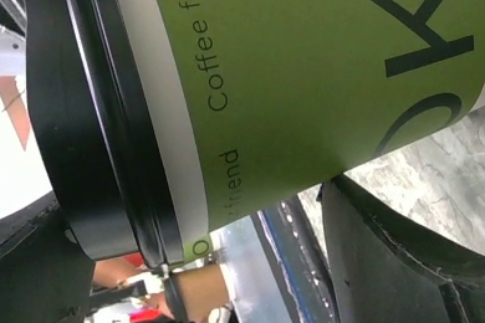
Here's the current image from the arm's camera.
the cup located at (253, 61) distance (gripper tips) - 0.061 m
